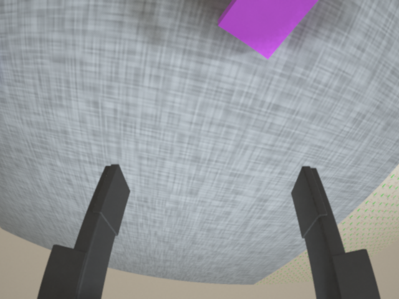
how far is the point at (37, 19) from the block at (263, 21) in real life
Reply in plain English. Close to 26.0 cm.
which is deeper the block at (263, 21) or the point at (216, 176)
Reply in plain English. I think the point at (216, 176).
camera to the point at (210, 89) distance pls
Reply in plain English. 25.0 cm from the camera.
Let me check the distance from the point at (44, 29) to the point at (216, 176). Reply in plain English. Roughly 32.5 cm.
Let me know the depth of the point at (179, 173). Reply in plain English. The camera is 34.9 cm from the point at (179, 173).
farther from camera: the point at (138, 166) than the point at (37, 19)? Yes.
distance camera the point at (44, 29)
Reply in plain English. It's about 19.7 cm away.
